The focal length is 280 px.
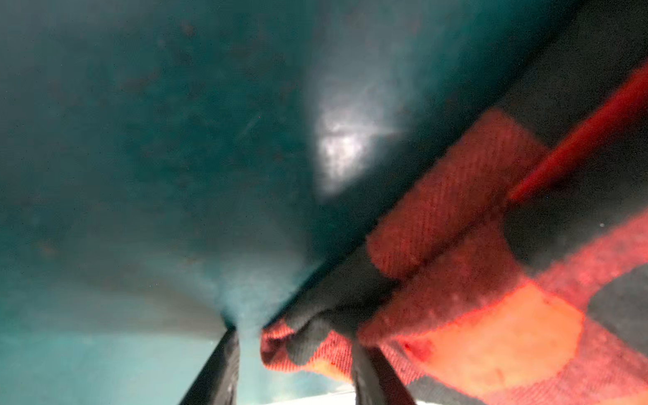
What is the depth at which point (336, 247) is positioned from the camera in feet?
0.24

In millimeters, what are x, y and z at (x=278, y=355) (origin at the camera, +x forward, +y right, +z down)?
(98, -16, 49)

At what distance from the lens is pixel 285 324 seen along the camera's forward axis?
0.09 metres

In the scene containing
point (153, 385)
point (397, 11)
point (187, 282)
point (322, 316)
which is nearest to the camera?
point (397, 11)

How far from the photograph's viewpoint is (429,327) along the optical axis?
68mm

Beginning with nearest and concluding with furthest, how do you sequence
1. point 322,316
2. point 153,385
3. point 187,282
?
1. point 187,282
2. point 322,316
3. point 153,385

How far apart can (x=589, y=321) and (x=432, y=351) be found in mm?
34

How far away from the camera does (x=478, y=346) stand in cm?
7.3

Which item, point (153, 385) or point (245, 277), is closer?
point (245, 277)

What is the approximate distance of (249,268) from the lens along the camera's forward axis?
6.7 centimetres

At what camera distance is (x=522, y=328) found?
0.07 meters

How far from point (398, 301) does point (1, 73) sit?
7.9 cm

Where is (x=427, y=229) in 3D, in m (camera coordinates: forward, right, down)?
(0.065, 0.022, 0.005)

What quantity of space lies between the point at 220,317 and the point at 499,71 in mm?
85

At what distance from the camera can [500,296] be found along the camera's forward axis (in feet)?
0.20

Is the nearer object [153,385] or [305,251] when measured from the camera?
[305,251]

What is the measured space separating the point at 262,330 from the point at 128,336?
0.130 ft

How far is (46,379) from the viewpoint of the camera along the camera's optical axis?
3.18 inches

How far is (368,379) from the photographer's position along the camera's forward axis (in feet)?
0.27

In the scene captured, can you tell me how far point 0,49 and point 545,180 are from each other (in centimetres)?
8.2

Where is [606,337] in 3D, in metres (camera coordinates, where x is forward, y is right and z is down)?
(0.073, 0.065, 0.029)
